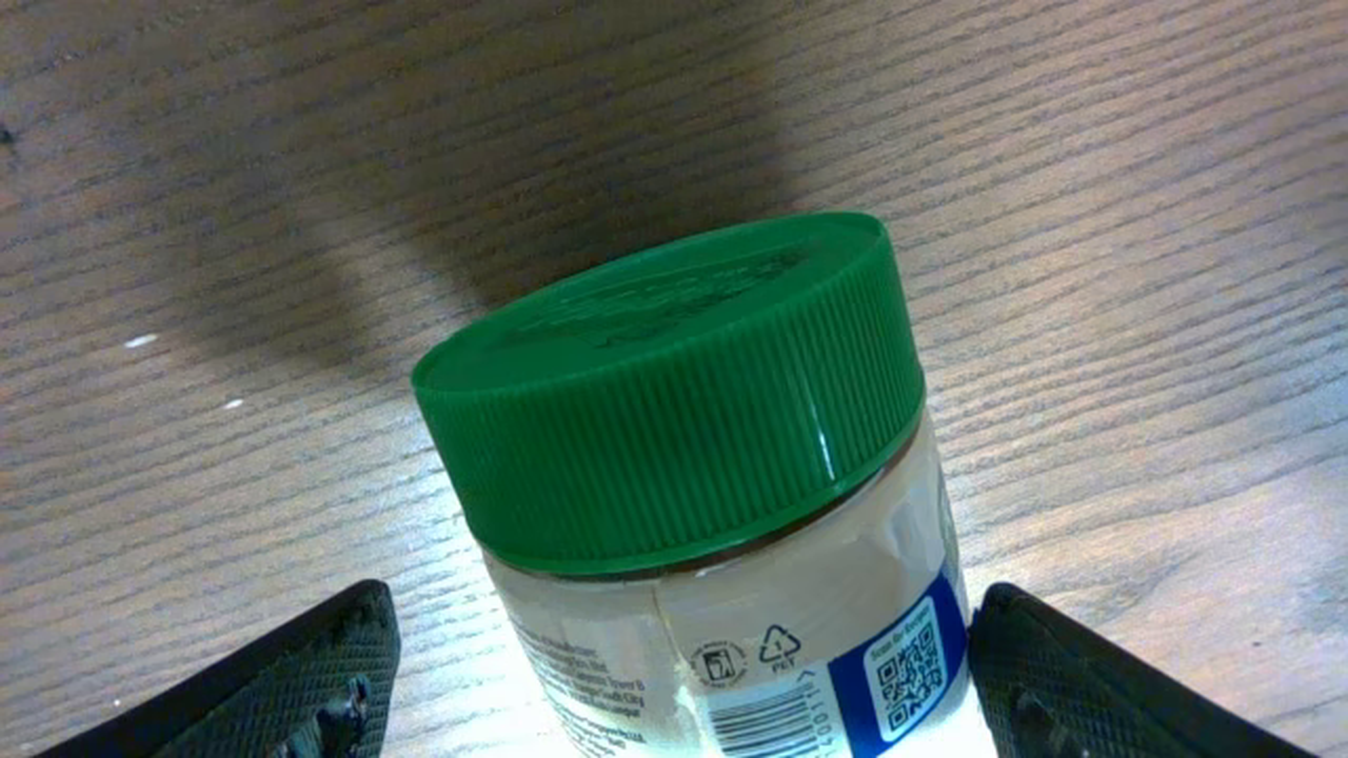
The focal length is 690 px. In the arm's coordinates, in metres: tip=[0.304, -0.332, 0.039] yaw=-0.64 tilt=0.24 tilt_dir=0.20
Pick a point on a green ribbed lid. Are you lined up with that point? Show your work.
Green ribbed lid: pixel (675, 390)
Going straight down, the gripper lands at: (673, 622)
Error right in the image ≈ -0.003 m
Error up in the image ≈ 0.039 m
Image right, in the arm's axes = (cos(yaw), sin(yaw)) = (cos(-0.64), sin(-0.64)) = (0.802, -0.597)
Image up, in the arm's axes = (-sin(yaw), cos(yaw)) = (0.597, 0.802)
Move = error right × image right + error up × image up = -0.003 × (0.802, -0.597) + 0.039 × (0.597, 0.802) = (0.021, 0.033) m
Goal = tip + move = (0.304, -0.332) + (0.021, 0.033) = (0.325, -0.299) m
Length of the move = √(0.021² + 0.033²) = 0.039 m
Lined up (within 0.02 m)? 0.039 ≥ 0.02, so no
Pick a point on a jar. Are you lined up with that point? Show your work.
Jar: pixel (696, 529)
Going straight down, the gripper lands at: (673, 622)
Error right in the image ≈ -0.001 m
Error up in the image ≈ 0.024 m
Image right, in the arm's axes = (cos(yaw), sin(yaw)) = (cos(-0.64), sin(-0.64)) = (0.802, -0.597)
Image up, in the arm's axes = (-sin(yaw), cos(yaw)) = (0.597, 0.802)
Move = error right × image right + error up × image up = -0.001 × (0.802, -0.597) + 0.024 × (0.597, 0.802) = (0.014, 0.020) m
Goal = tip + move = (0.304, -0.332) + (0.014, 0.020) = (0.318, -0.312) m
Length of the move = √(0.014² + 0.020²) = 0.024 m
Lined up (within 0.02 m)? 0.024 ≥ 0.02, so no
